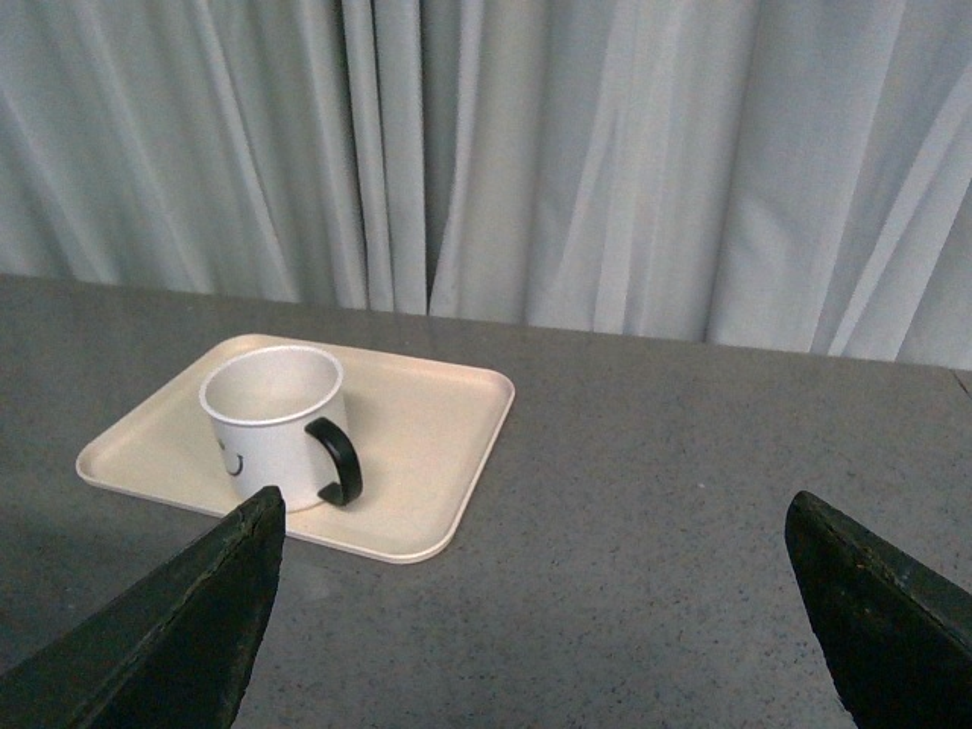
Q1. Was the camera aimed too far left to have the handle centred? Return JSON.
A1. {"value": "no"}

Q2. To slip past the handle without contact, should the gripper travel along the left or right part of the frame? Return JSON.
A2. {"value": "right"}

Q3. If the camera turned toward the mug and badly overshot, from which edge of the view would the mug leave, left or right? Return JSON.
A3. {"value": "right"}

Q4. To get the mug closer to the gripper, should someone slide it right or left in the camera image? Return JSON.
A4. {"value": "right"}

